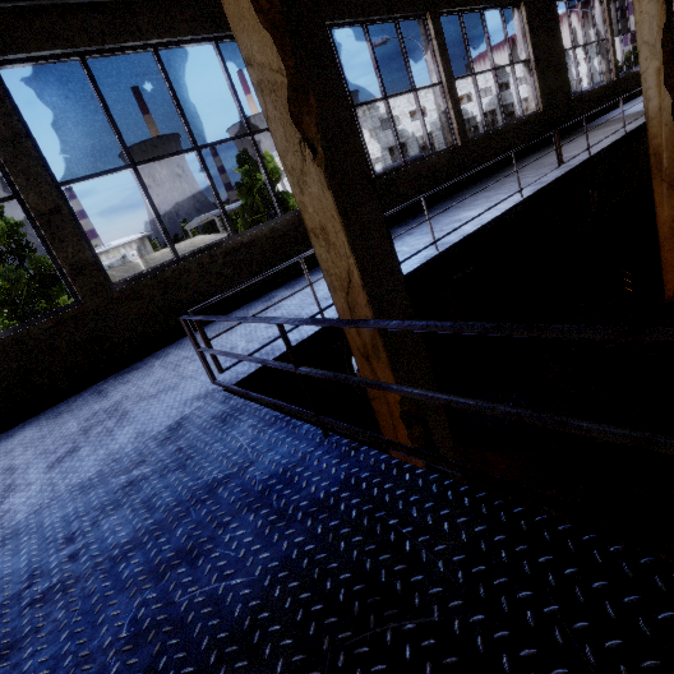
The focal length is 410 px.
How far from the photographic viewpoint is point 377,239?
11.0ft

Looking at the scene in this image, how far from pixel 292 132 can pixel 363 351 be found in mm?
1904

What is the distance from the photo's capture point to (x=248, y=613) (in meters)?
1.32

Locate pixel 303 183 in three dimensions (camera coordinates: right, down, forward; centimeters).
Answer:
(-28, -123, 321)

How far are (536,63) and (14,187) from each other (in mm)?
12446

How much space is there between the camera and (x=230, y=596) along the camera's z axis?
4.60 feet

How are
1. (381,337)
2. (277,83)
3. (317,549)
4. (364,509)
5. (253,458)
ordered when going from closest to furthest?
(317,549)
(364,509)
(253,458)
(277,83)
(381,337)

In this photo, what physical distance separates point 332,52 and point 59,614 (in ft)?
12.0

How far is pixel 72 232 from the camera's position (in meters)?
4.51

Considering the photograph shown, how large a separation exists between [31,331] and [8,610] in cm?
352

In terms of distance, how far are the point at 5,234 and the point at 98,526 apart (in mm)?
19404

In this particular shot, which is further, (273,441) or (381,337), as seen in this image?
(381,337)

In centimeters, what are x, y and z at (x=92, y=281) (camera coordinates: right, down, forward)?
(-292, -66, 467)

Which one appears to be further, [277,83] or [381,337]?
[381,337]

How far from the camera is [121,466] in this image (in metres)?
2.56

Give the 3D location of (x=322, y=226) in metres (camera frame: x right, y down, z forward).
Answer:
(-0.13, -0.90, 3.30)

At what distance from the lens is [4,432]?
4225 millimetres

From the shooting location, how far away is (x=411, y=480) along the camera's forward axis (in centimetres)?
162

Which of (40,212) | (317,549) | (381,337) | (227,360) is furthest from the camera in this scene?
(40,212)

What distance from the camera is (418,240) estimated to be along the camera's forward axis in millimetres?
5838

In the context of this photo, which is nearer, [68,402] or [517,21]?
[68,402]

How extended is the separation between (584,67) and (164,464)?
86.1m

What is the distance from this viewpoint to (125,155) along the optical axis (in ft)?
16.0
